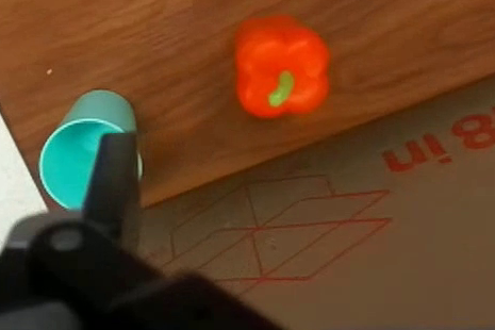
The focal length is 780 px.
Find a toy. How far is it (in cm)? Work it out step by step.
Pixel: (282, 50)
Edges: (237, 68), (327, 64)
Apparent size = √((327 - 237)² + (68 - 64)²) = 90 px
Actual size ≈ 4.3 cm
Depth = focal length · actual size / apparent size = 780 · 4.3 / 90 = 37.3 cm
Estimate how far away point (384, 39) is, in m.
0.437
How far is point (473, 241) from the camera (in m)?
0.344
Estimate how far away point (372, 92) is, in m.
0.445
